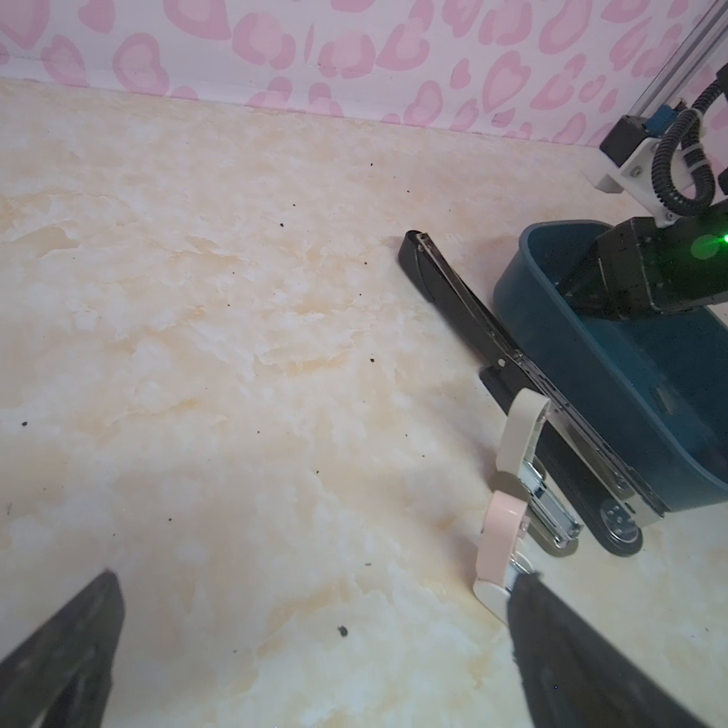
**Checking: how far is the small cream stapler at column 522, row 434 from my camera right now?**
Depth: 25.1 centimeters.

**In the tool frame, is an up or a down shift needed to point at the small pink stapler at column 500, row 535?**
Move down.

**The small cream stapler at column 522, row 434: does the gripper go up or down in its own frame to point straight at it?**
Shift down.

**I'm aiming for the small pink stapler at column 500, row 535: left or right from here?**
Confirmed: right.

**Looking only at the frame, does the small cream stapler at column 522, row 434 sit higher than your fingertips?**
Yes.

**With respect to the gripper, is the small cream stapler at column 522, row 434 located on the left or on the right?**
The small cream stapler at column 522, row 434? right.

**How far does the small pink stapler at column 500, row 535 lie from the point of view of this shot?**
It's 20.8 centimeters away.

